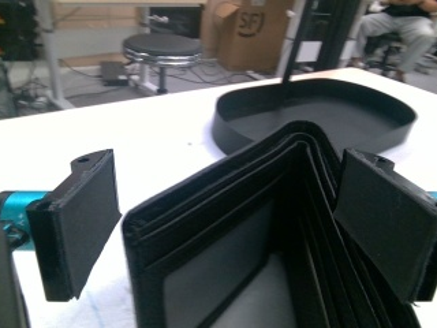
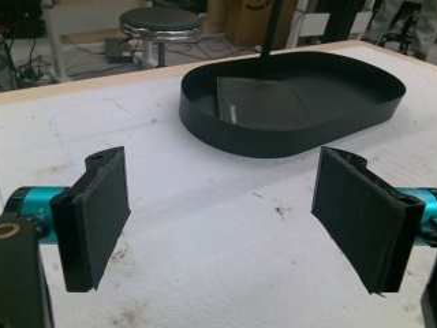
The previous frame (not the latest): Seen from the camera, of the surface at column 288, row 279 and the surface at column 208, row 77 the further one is the surface at column 208, row 77.
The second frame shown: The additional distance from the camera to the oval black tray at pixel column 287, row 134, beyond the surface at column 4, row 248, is 205 millimetres.
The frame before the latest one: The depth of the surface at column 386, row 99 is 444 millimetres.
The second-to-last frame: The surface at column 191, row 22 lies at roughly 2836 millimetres from the camera.
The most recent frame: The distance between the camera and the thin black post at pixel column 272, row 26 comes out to 362 millimetres.
